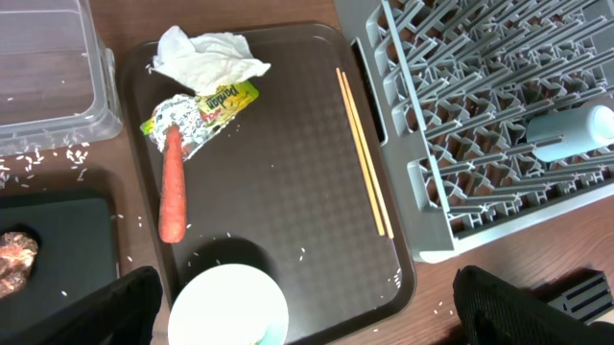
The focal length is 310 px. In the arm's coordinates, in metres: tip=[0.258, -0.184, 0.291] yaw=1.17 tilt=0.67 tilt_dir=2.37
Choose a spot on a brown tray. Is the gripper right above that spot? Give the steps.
Brown tray: pixel (278, 191)
Spot straight below the gripper: (240, 238)
Gap right in the image ≈ 0.044 m
Gap up in the image ≈ 0.059 m
Image right, in the arm's axes = (cos(yaw), sin(yaw)) = (cos(1.17), sin(1.17)) = (0.390, 0.921)
Image up, in the arm's axes = (-sin(yaw), cos(yaw)) = (-0.921, 0.390)
Move = gap right × image right + gap up × image up = 0.044 × (0.390, 0.921) + 0.059 × (-0.921, 0.390) = (-0.037, 0.064) m
Goal = tip + move = (0.258, -0.184) + (-0.037, 0.064) = (0.221, -0.120) m
Length of the move = √((-0.037)² + 0.064²) = 0.074 m
Lined up (within 0.02 m)? 0.074 ≥ 0.02, so no
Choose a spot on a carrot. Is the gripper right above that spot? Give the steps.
Carrot: pixel (174, 172)
Spot straight below the gripper: (240, 238)
Gap right in the image ≈ -0.077 m
Gap up in the image ≈ 0.074 m
Image right, in the arm's axes = (cos(yaw), sin(yaw)) = (cos(1.17), sin(1.17)) = (0.390, 0.921)
Image up, in the arm's axes = (-sin(yaw), cos(yaw)) = (-0.921, 0.390)
Move = gap right × image right + gap up × image up = -0.077 × (0.390, 0.921) + 0.074 × (-0.921, 0.390) = (-0.098, -0.042) m
Goal = tip + move = (0.258, -0.184) + (-0.098, -0.042) = (0.160, -0.226) m
Length of the move = √((-0.098)² + (-0.042)²) = 0.107 m
Lined up (within 0.02 m)? 0.107 ≥ 0.02, so no
